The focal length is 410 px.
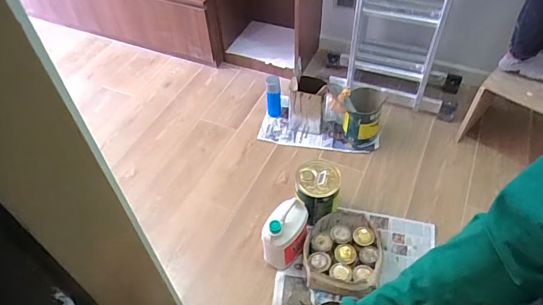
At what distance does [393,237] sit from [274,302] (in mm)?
515

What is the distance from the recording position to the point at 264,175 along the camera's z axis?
1.792 meters

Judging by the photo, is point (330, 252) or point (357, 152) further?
point (357, 152)

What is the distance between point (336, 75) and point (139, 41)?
1198mm

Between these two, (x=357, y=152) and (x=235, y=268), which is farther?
(x=357, y=152)

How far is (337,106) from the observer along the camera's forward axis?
1.721 m

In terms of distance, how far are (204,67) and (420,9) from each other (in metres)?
1.195

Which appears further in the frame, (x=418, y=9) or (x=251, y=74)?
(x=251, y=74)

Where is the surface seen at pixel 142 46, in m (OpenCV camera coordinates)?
(-0.786, -0.642, 2.485)

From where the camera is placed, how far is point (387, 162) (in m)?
1.843

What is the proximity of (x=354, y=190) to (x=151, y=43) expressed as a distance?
1485mm

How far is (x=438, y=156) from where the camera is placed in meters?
1.846

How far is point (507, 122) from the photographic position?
5.817 ft

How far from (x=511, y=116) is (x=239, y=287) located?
1.351 meters

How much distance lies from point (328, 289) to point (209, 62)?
149.9cm

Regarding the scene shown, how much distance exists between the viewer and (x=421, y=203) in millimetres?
1754

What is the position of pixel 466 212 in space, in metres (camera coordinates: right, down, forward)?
(0.830, 0.256, 1.740)

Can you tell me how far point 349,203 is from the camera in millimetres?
1701

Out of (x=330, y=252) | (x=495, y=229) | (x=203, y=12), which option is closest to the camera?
(x=495, y=229)

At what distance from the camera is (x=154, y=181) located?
1744 millimetres

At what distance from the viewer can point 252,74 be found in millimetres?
2262

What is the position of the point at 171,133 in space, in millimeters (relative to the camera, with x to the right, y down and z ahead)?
(-490, -94, 2008)

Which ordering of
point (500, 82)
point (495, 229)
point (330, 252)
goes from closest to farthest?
1. point (495, 229)
2. point (330, 252)
3. point (500, 82)
